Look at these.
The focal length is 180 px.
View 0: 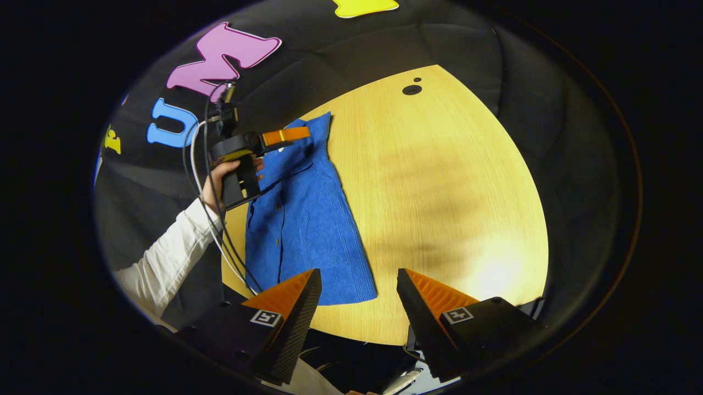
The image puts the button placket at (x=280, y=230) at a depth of 43.9 centimeters.
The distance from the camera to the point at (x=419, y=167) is 29.5 centimeters.
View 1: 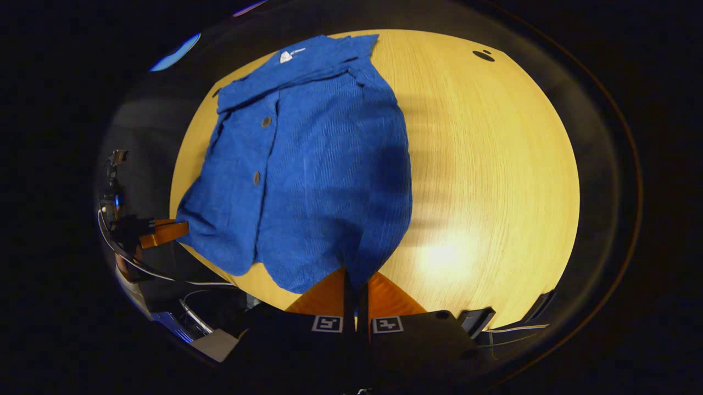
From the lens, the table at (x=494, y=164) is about 16.4 centimeters away.
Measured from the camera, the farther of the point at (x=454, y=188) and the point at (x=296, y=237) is the point at (x=296, y=237).
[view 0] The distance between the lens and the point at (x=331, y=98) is 53.1 centimeters.
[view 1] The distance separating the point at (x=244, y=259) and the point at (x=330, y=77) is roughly 37.7 centimeters.
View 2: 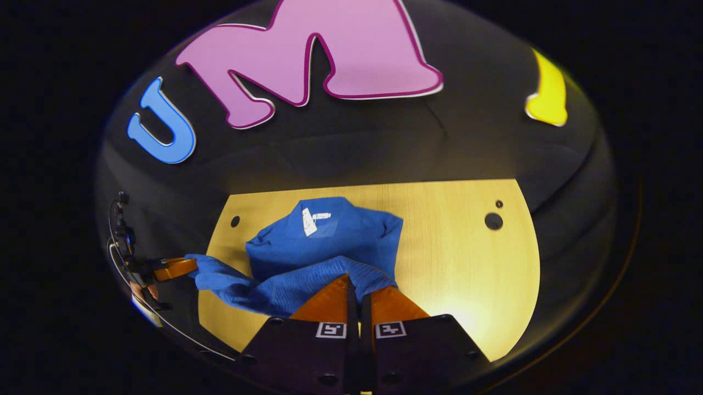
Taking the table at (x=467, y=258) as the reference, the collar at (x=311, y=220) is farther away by 17.4 centimeters.
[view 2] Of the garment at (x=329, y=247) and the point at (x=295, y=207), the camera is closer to the garment at (x=329, y=247).
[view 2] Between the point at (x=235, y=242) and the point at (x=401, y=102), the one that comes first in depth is the point at (x=401, y=102).
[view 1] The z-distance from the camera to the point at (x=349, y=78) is 21.8 centimeters.
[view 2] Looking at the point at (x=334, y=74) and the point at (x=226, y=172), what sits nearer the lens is the point at (x=334, y=74).
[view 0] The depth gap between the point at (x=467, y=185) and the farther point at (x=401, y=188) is 6.4 centimeters.
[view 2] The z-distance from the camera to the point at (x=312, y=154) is 35.9 centimeters.
